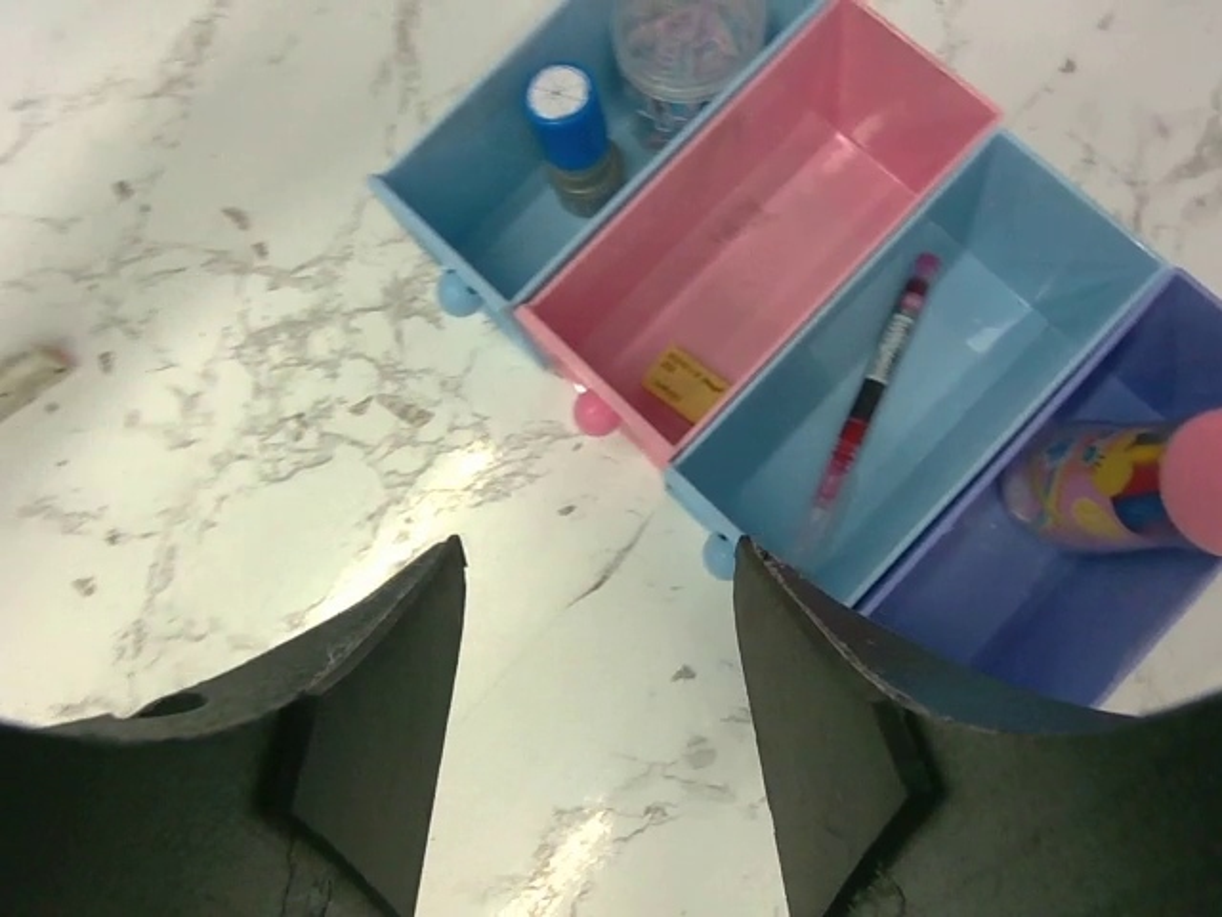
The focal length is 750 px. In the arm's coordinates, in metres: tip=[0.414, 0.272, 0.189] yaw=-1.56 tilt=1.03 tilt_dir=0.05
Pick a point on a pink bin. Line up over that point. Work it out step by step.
Pink bin: pixel (791, 186)
Going straight down, the gripper lands at: (629, 574)
Error right in the image ≈ 0.075 m
Error up in the image ≈ 0.168 m
Image right, in the arm's axes = (cos(yaw), sin(yaw)) = (cos(-1.56), sin(-1.56)) = (0.011, -1.000)
Image up, in the arm's axes = (-sin(yaw), cos(yaw)) = (1.000, 0.011)
Move = error right × image right + error up × image up = 0.075 × (0.011, -1.000) + 0.168 × (1.000, 0.011) = (0.169, -0.073) m
Goal = tip + move = (0.414, 0.272) + (0.169, -0.073) = (0.583, 0.199) m
Length of the move = √(0.169² + (-0.073)²) = 0.184 m
Lined up before the move (within 0.02 m)? 0.184 ≥ 0.02, so no
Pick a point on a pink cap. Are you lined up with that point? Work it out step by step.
Pink cap: pixel (1190, 478)
Going straight down, the gripper lands at: (629, 574)
Error right in the image ≈ 0.155 m
Error up in the image ≈ 0.022 m
Image right, in the arm's axes = (cos(yaw), sin(yaw)) = (cos(-1.56), sin(-1.56)) = (0.011, -1.000)
Image up, in the arm's axes = (-sin(yaw), cos(yaw)) = (1.000, 0.011)
Move = error right × image right + error up × image up = 0.155 × (0.011, -1.000) + 0.022 × (1.000, 0.011) = (0.024, -0.155) m
Goal = tip + move = (0.414, 0.272) + (0.024, -0.155) = (0.438, 0.117) m
Length of the move = √(0.024² + (-0.155)²) = 0.157 m
Lined up (within 0.02 m)? 0.157 ≥ 0.02, so no
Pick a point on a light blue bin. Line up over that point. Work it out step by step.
Light blue bin: pixel (1041, 276)
Going straight down, the gripper lands at: (629, 574)
Error right in the image ≈ 0.166 m
Error up in the image ≈ 0.114 m
Image right, in the arm's axes = (cos(yaw), sin(yaw)) = (cos(-1.56), sin(-1.56)) = (0.011, -1.000)
Image up, in the arm's axes = (-sin(yaw), cos(yaw)) = (1.000, 0.011)
Move = error right × image right + error up × image up = 0.166 × (0.011, -1.000) + 0.114 × (1.000, 0.011) = (0.116, -0.165) m
Goal = tip + move = (0.414, 0.272) + (0.116, -0.165) = (0.530, 0.107) m
Length of the move = √(0.116² + (-0.165)²) = 0.202 m
Lined up before the move (within 0.02 m)? 0.202 ≥ 0.02, so no
